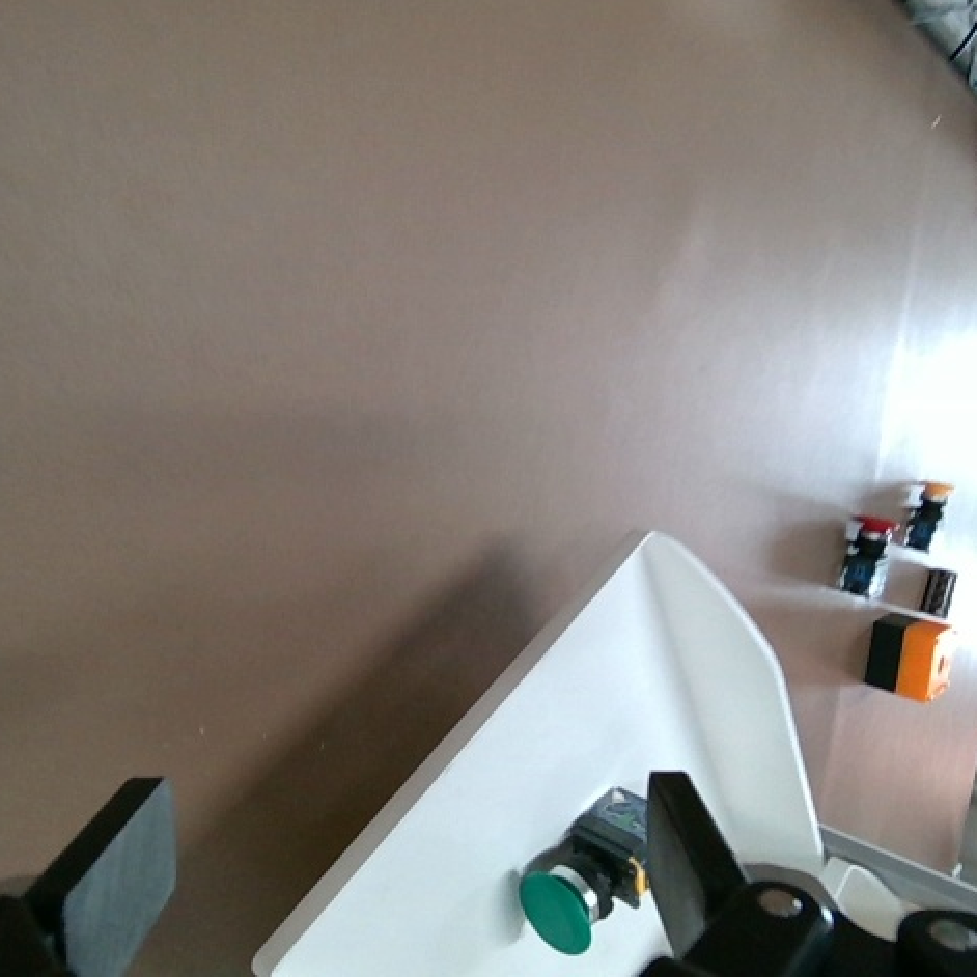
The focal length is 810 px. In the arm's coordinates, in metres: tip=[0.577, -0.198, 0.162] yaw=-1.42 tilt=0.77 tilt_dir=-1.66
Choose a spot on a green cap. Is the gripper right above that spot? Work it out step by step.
Green cap: at (556, 913)
Where the gripper would land: (102, 579)
Gap right in the picture ~ 0.137 m
Gap up in the picture ~ -0.169 m
Picture right, in the arm's axes = (cos(yaw), sin(yaw)) = (cos(-1.42), sin(-1.42)) = (0.150, -0.989)
Picture up, in the arm's axes = (-sin(yaw), cos(yaw)) = (0.989, 0.150)
Move = gap right * picture right + gap up * picture up = 0.137 * (0.150, -0.989) + (-0.169) * (0.989, 0.150) = (-0.147, -0.161) m
Goal = tip + move = (0.577, -0.198) + (-0.147, -0.161) = (0.430, -0.359) m
Length of the move = sqrt((-0.147)**2 + (-0.161)**2) = 0.218 m
Lined up (within 0.02 m)? 0.218 >= 0.02, so no
